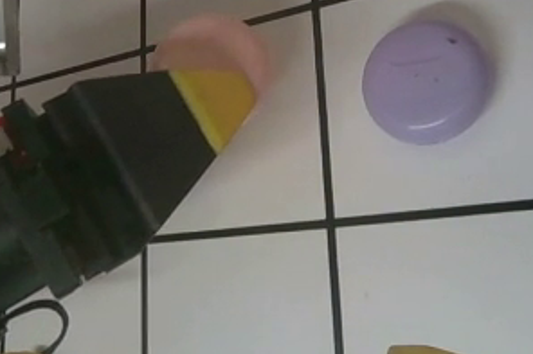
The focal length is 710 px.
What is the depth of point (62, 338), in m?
0.371
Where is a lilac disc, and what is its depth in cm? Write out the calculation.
Location: (425, 72)
Edge pixels: (381, 127), (471, 36)
Size in the image = √((471 − 381)² + (127 − 36)²) = 128 px
True size ≈ 4.8 cm
Depth = focal length × true size / size in the image = 710 × 4.8 / 128 = 26.6 cm
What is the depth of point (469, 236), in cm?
26.9
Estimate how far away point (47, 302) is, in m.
0.378
